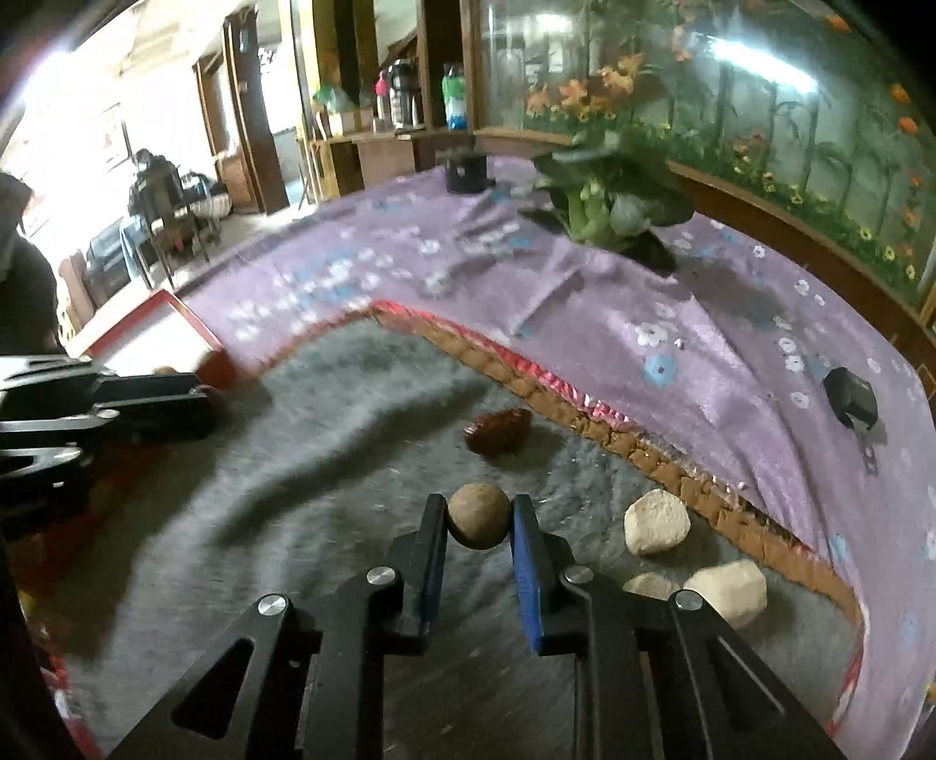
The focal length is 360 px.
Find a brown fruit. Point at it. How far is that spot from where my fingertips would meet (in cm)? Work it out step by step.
Where the fingertips would meet: pixel (474, 514), depth ≈ 12.9 cm
Brown fruit: pixel (495, 434), depth ≈ 15.8 cm
Forward = object depth - fingertip depth = 15.8 - 12.9 = 2.9 cm
Right of the fingertips ≈ 0.9 cm
Down from the fingertips ≈ -2.8 cm
Distance = sqrt(forward^2 + right^2 + down^2) = sqrt(2.9^2 + 0.9^2 + (-2.8)^2) = 4.1 cm
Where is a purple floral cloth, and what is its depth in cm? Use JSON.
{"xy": [719, 355], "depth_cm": 18.9}
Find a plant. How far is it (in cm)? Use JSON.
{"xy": [609, 188], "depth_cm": 24.9}
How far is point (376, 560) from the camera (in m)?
0.136
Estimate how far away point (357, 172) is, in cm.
174.5
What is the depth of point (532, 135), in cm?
100.3
